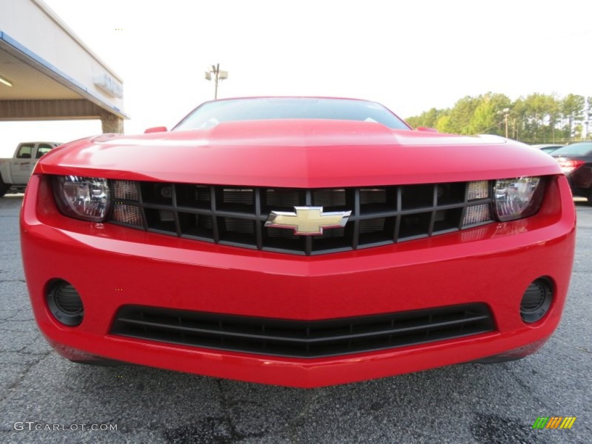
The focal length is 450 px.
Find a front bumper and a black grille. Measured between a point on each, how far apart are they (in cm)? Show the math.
Front bumper: pixel (294, 291), depth ≈ 133.0 cm
Black grille: pixel (303, 330), depth ≈ 141.0 cm
Gap across the image ≈ 13.9 cm
Depth gap = 141.0 - 133.0 = 8.0 cm
Straight-line distance = √(gap across the image² + depth gap²) = √(13.9² + 8.0²) = 16.0 cm
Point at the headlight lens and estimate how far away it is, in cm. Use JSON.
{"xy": [82, 197], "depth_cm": 153.1}
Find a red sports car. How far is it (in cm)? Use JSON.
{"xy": [298, 246], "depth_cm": 140.9}
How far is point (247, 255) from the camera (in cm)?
137.4
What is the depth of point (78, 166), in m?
1.493
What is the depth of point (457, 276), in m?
1.423
